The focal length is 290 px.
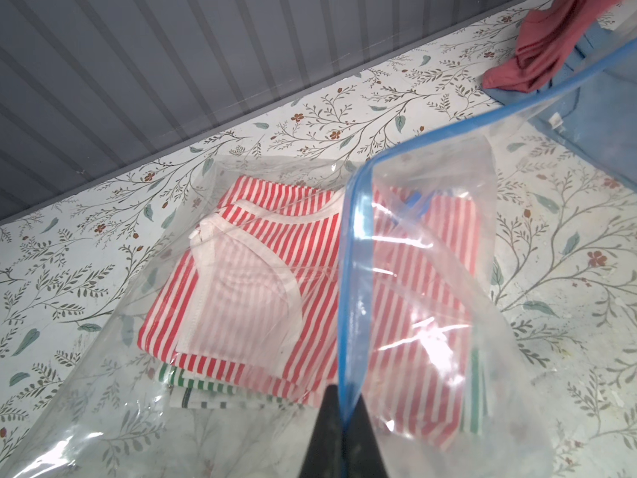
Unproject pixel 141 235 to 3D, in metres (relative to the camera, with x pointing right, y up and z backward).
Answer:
(-0.233, 0.005, -0.402)

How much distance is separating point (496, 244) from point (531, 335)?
0.083m

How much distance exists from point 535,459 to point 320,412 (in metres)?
0.219

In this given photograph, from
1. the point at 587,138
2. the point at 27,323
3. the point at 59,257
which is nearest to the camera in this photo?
the point at 587,138

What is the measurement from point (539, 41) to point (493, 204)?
22.1 cm

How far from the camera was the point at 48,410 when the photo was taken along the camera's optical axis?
31.3 cm

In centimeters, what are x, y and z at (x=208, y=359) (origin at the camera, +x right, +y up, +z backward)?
(-9.8, -10.2, -27.2)

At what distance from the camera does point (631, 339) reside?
0.693 ft

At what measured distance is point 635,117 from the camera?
287 mm

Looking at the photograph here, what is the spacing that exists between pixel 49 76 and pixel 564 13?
64.8 cm

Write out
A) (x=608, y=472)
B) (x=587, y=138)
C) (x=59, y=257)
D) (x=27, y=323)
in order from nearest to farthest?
1. (x=608, y=472)
2. (x=587, y=138)
3. (x=27, y=323)
4. (x=59, y=257)

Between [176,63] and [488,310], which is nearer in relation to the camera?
[488,310]

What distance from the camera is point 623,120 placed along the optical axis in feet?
0.954

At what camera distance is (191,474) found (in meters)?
0.251

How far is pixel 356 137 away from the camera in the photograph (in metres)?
0.391

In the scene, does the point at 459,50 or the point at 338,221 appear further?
the point at 459,50

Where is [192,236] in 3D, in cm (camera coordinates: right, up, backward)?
(-13.2, 0.3, -32.0)

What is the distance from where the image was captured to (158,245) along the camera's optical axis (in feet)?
1.265

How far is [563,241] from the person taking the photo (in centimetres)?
25.8

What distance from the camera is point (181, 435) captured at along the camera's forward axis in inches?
10.56

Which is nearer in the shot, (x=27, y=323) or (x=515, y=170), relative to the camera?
(x=515, y=170)

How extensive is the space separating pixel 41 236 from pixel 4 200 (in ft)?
0.423

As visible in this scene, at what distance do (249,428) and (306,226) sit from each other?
0.181 m
